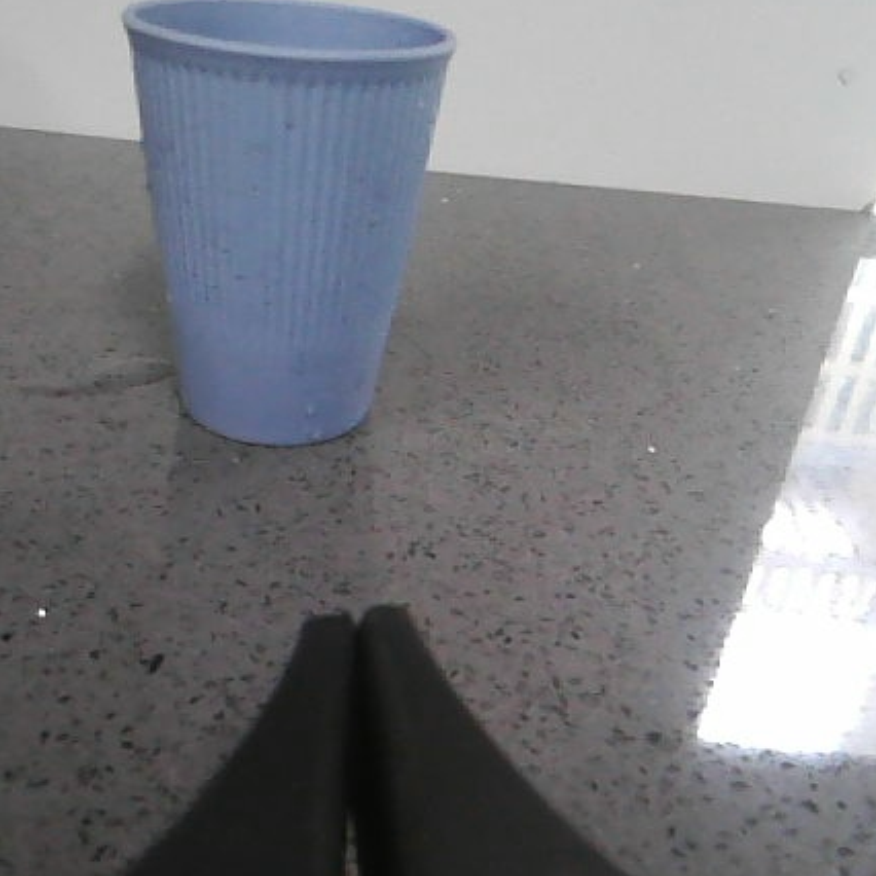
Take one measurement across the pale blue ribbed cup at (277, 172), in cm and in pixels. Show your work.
Actual span ≈ 12.6 cm
Edges: (257, 443), (291, 0)
Apparent span = √((291 - 257)² + (443 - 0)²) = 444 px
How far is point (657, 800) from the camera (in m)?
0.185
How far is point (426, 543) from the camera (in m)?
0.248
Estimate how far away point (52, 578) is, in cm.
22.4
